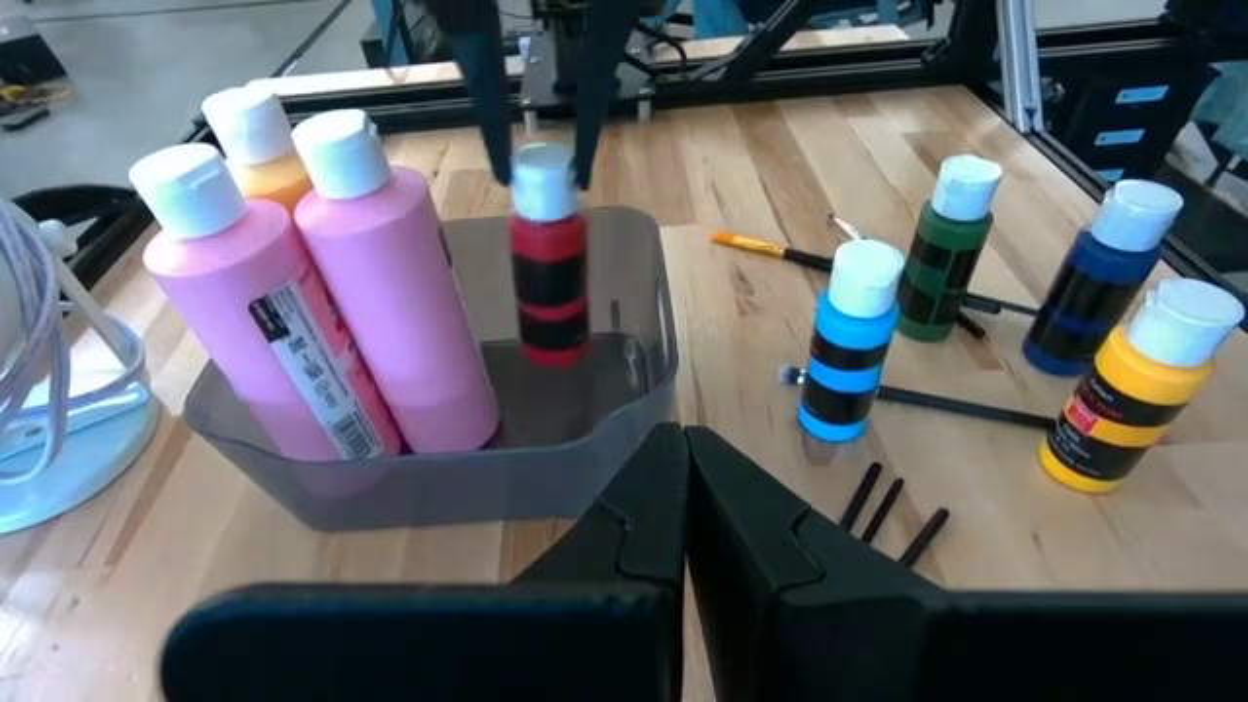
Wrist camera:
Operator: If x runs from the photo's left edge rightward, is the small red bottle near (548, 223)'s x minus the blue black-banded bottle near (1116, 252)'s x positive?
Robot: No
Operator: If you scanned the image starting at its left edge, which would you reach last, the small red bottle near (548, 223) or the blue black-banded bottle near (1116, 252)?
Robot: The blue black-banded bottle
